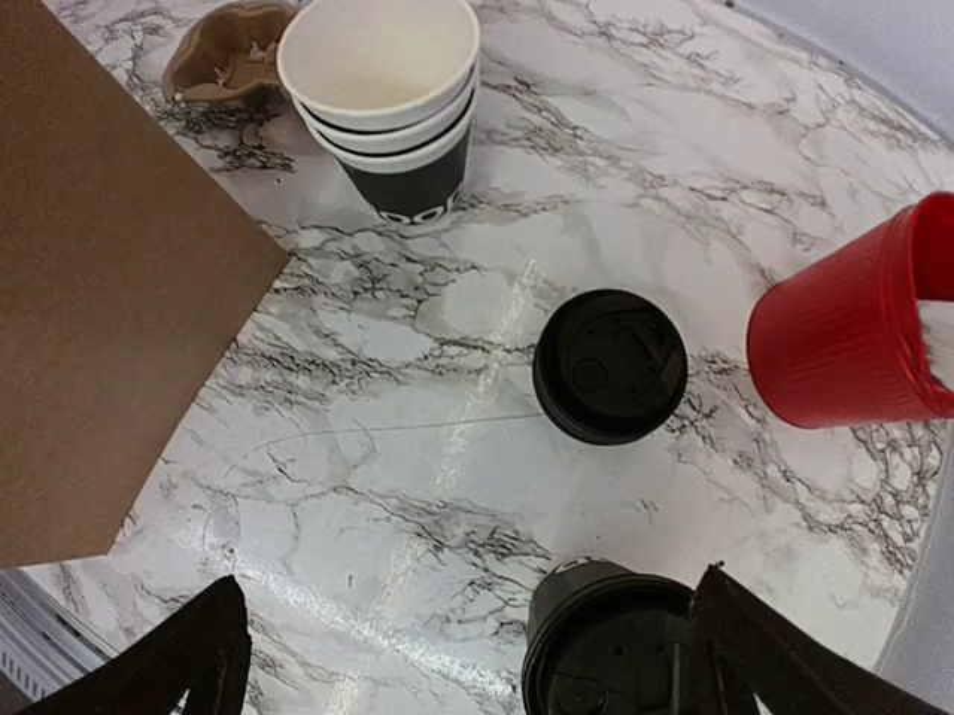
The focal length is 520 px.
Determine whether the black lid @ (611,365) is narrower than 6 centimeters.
no

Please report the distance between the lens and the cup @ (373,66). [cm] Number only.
24.1

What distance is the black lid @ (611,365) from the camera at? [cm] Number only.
26.9

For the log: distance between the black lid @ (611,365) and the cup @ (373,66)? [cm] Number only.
20.6

